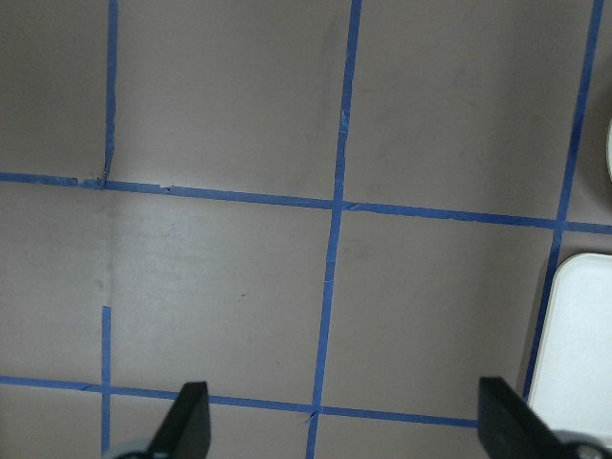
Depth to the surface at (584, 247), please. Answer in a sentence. Looking through the camera, the surface at (584, 247) is about 47.9 centimeters away.
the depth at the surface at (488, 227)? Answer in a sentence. The surface at (488, 227) appears at a camera distance of 47.7 centimeters.
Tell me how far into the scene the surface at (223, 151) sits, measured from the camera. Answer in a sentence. The surface at (223, 151) lies at roughly 46.9 centimeters from the camera.
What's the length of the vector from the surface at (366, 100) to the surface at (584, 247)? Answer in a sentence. In the real scene, the surface at (366, 100) and the surface at (584, 247) are separated by 28.3 centimeters, point to point.
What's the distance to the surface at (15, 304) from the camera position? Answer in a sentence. The camera sees the surface at (15, 304) at a depth of 50.4 centimeters.
